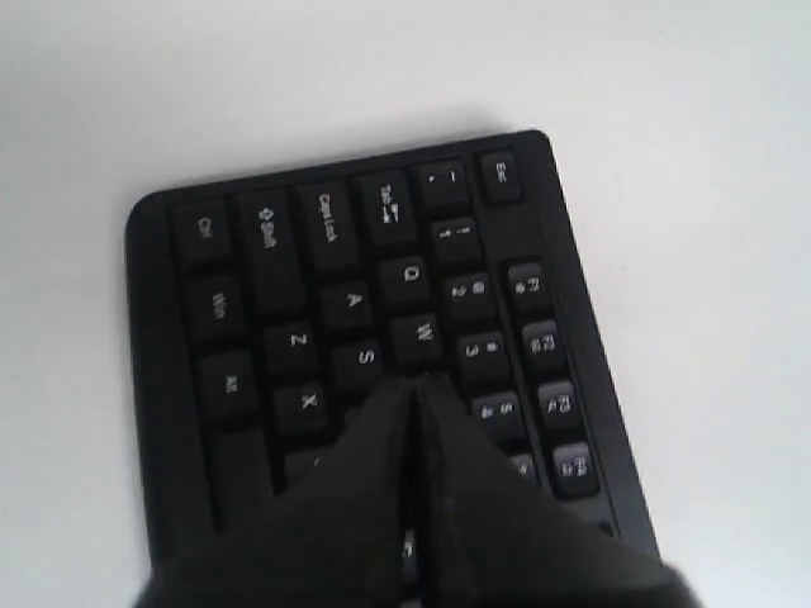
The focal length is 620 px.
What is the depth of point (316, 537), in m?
0.06
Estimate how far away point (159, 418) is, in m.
0.19
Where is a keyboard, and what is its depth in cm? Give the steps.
Pixel: (288, 288)
Opposite edges: (134, 388), (600, 342)
Span in the image = sqrt((600 - 134)^2 + (388 - 342)^2) = 468 px
Physical span: about 14.6 cm
Depth = focal length * physical span / span in the image = 620 * 14.6 / 468 = 19.3 cm
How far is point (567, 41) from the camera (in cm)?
24.2
